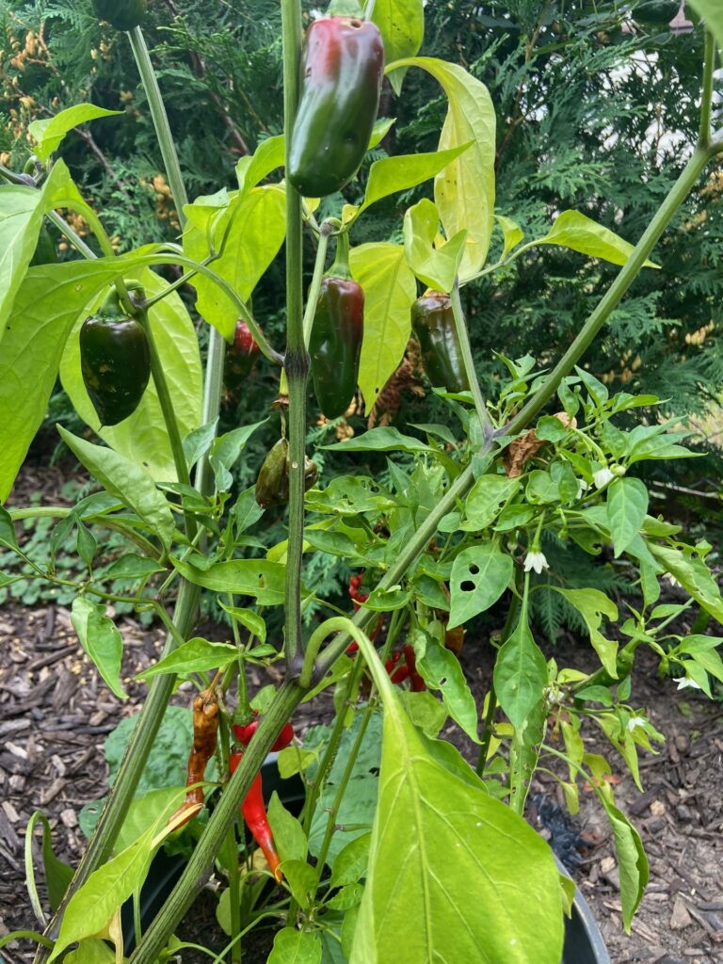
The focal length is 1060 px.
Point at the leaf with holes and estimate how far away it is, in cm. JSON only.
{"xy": [477, 581], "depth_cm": 41.0}
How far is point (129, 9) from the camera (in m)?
0.49
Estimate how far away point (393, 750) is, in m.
0.36
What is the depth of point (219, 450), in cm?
46.2
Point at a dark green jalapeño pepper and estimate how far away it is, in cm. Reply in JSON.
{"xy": [337, 335], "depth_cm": 47.7}
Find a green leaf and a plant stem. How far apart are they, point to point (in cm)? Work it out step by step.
Green leaf: at (468, 168), depth: about 48.5 cm
Plant stem: at (160, 121), depth: about 48.9 cm
Difference in the image plane: about 14.4 cm
Depth difference = 48.9 - 48.5 = 0.4 cm
Straight-line distance = sqrt(difference in the image plane^2 + depth difference^2) = sqrt(14.4^2 + 0.4^2) = 14.4 cm
